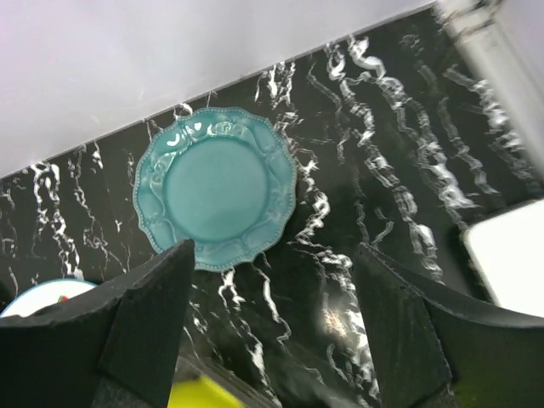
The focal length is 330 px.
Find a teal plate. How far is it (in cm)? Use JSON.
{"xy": [214, 184], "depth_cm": 42.2}
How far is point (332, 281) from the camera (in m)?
0.390
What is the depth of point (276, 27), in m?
0.395
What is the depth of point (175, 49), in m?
0.371
